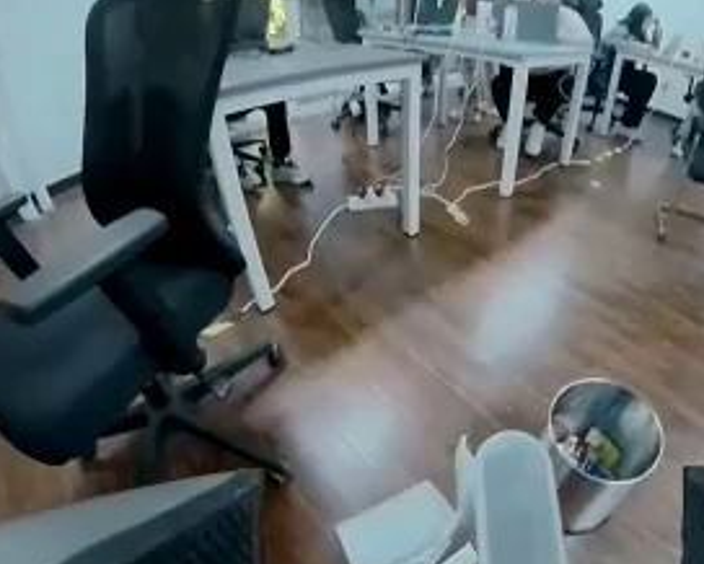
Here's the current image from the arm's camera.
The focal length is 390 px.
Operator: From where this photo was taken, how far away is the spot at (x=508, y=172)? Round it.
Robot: It's about 1.83m away.
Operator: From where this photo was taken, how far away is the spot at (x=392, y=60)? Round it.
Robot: It's about 1.19m away.
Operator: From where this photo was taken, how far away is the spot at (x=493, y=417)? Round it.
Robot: It's about 0.96m away.
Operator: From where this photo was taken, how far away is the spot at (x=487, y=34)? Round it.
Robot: It's about 1.84m away.
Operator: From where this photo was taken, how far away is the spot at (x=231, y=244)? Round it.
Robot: It's about 0.76m away.
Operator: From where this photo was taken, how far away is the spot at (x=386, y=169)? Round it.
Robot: It's about 2.28m away.
